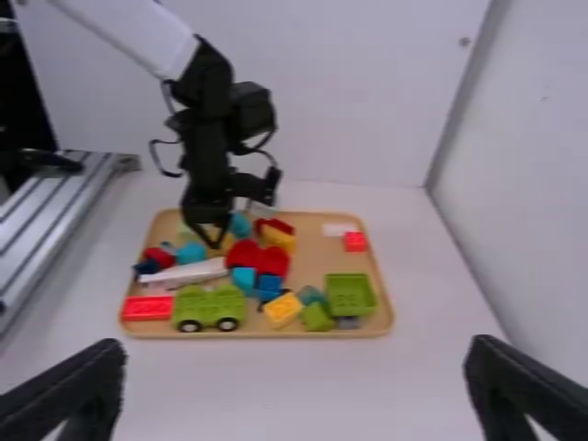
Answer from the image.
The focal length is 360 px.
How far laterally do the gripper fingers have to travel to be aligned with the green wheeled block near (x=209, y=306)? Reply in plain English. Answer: Compared with the fingertips, the green wheeled block near (x=209, y=306) sits off to the side by 11.7cm to the left.
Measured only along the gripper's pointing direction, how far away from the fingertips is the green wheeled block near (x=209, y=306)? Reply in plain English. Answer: The approach-axis offset between the TCP and the green wheeled block near (x=209, y=306) is 31.7cm.
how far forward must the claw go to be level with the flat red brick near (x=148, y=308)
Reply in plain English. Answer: Looking down the gripper's axis, the fingertips are behind the flat red brick near (x=148, y=308) by 31.9cm.
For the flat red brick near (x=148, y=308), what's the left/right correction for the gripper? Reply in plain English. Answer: The arm's lateral step to align the jaws with the flat red brick near (x=148, y=308) is 20.2cm to the left.
